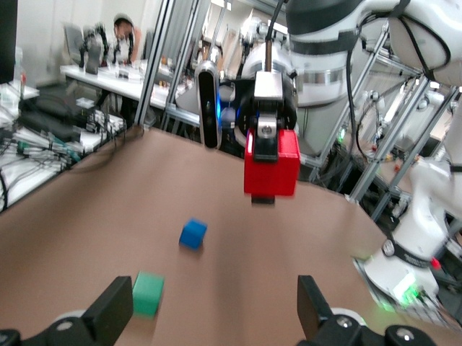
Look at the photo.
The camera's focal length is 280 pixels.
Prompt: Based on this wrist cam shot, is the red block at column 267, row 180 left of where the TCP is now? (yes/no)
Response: No.

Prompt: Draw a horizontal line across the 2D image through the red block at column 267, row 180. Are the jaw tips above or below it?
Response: In the 2D image, the jaw tips are below the red block at column 267, row 180.

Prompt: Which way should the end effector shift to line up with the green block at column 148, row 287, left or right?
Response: Looks like left.

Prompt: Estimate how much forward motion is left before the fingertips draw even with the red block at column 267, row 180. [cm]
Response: Something like 16.4 cm.

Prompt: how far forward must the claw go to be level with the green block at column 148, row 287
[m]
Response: That'd be 0.311 m.

